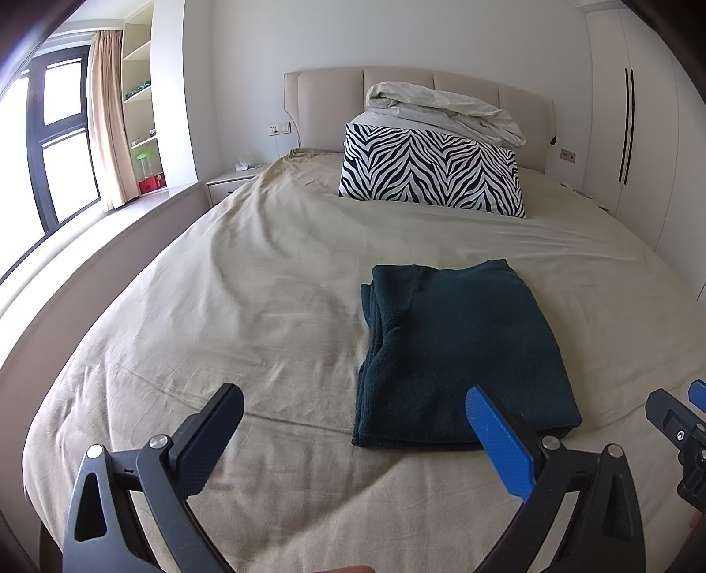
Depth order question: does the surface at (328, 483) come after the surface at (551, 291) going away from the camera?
Nope
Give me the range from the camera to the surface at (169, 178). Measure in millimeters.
Its depth is about 1509 millimetres.
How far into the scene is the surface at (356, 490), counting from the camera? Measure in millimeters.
The camera is 187 millimetres from the surface at (356, 490).
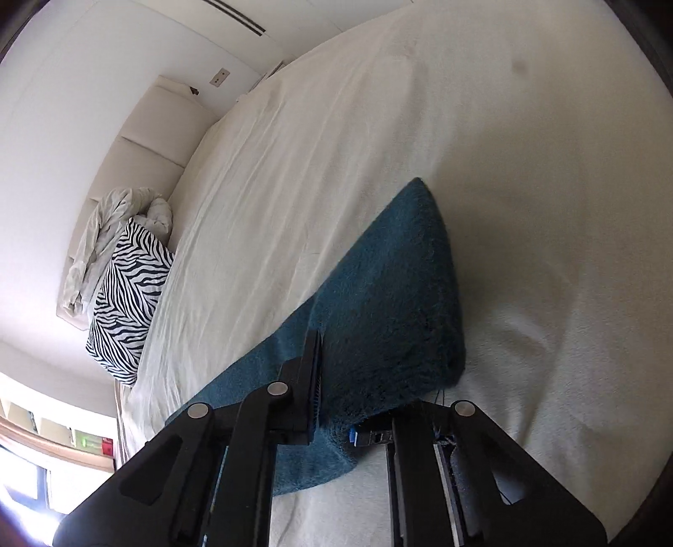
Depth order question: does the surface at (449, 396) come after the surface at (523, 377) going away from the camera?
Yep
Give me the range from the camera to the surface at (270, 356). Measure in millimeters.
Its depth is about 222 millimetres.
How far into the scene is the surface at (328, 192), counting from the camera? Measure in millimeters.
The camera is 259 millimetres from the surface at (328, 192).
